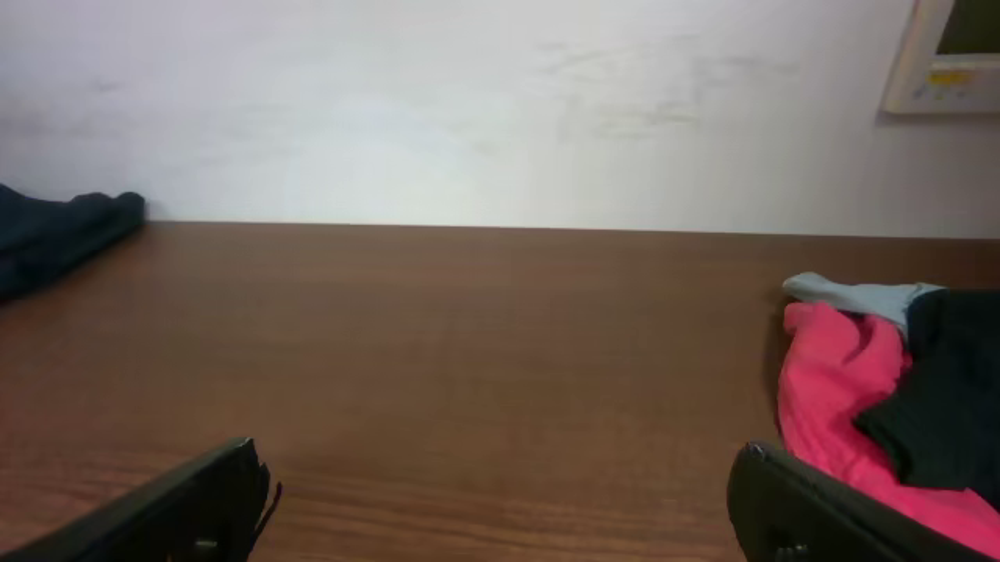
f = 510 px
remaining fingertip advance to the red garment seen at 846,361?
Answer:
Still 21.5 centimeters.
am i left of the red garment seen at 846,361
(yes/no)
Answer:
yes
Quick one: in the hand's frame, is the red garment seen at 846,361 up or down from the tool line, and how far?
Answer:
Move the gripper 12.0 centimeters down.
